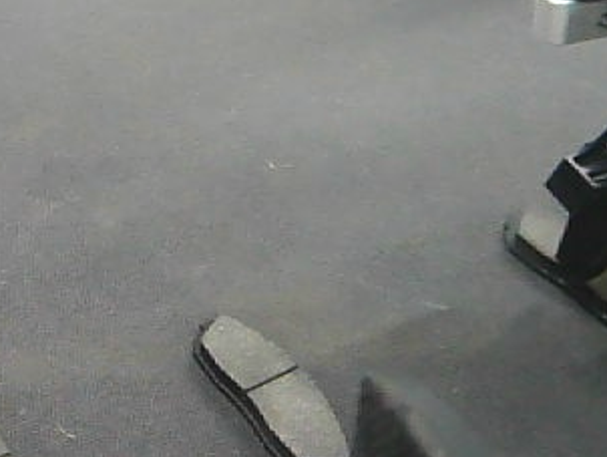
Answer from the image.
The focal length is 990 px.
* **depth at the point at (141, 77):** 715 mm
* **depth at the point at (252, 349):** 484 mm
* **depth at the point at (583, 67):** 791 mm
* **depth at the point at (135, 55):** 741 mm
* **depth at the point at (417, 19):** 841 mm
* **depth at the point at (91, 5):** 808 mm
